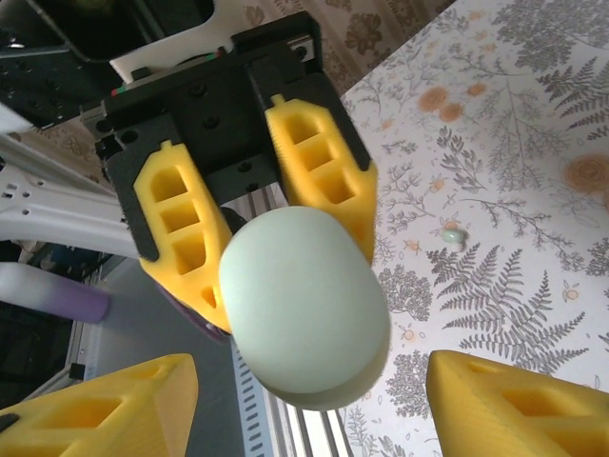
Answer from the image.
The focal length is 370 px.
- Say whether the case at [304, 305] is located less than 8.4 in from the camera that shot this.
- yes
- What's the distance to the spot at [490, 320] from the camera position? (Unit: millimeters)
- 331 mm
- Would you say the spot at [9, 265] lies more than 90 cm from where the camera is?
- no
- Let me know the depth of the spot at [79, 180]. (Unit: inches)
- 26.1 in
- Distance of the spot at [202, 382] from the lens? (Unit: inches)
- 20.2 in
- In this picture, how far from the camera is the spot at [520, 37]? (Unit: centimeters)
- 44.9 cm
